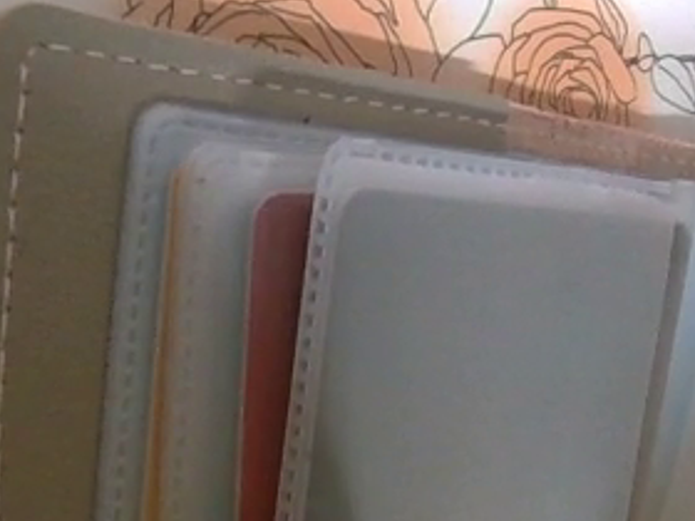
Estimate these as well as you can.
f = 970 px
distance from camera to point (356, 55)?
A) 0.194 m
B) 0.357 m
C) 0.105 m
C

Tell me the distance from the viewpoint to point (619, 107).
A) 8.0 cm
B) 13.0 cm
B

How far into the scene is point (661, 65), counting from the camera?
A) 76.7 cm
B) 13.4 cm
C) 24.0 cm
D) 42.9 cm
B

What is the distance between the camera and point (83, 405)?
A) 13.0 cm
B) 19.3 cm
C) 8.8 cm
C

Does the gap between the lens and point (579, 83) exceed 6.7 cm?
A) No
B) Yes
B

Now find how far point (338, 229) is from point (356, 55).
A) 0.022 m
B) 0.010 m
A

